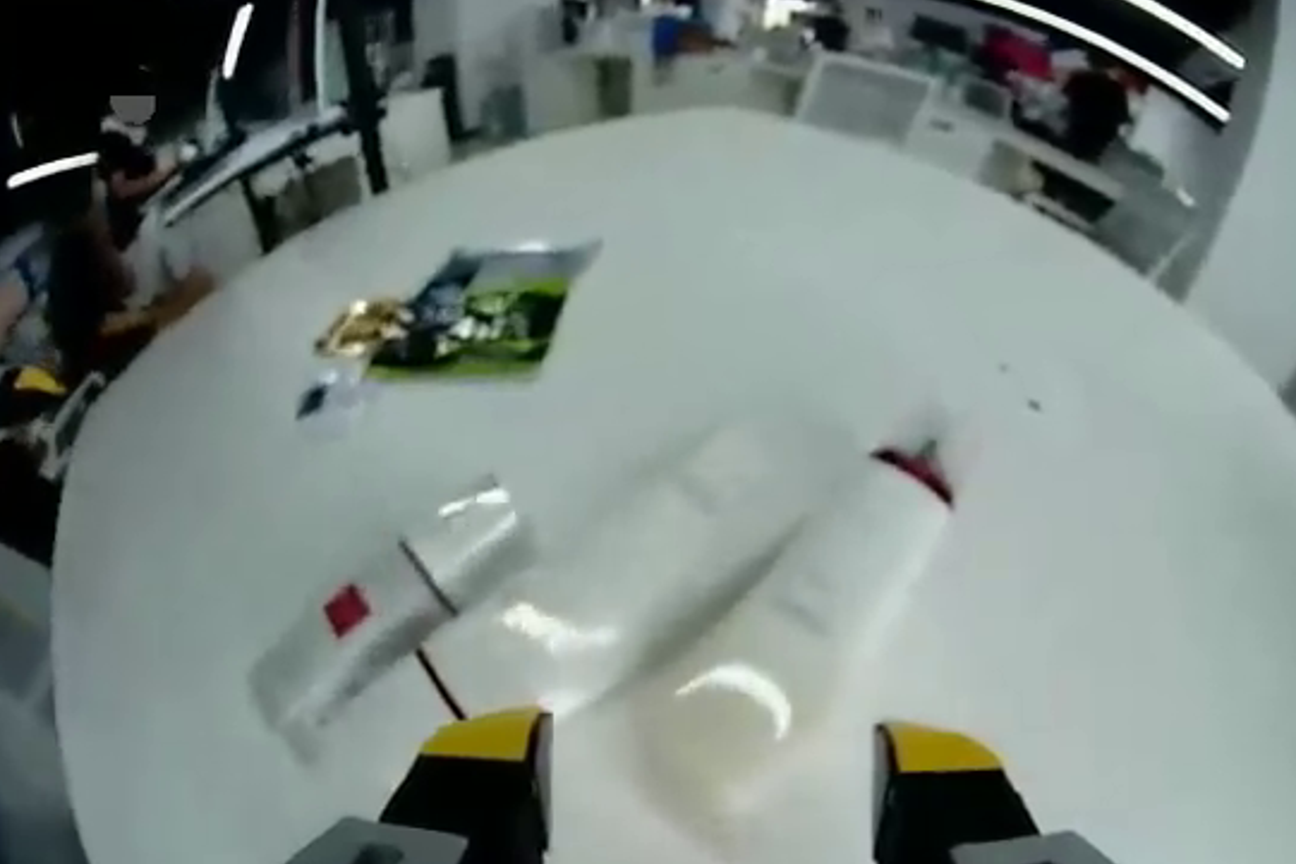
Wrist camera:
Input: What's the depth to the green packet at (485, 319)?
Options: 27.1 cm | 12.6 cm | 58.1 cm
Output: 27.1 cm
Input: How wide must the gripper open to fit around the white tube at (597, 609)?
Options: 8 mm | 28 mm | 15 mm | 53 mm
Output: 53 mm
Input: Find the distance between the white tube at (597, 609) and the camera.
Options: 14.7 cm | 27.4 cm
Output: 14.7 cm
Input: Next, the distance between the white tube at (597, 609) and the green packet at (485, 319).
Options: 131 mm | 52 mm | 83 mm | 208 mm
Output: 208 mm
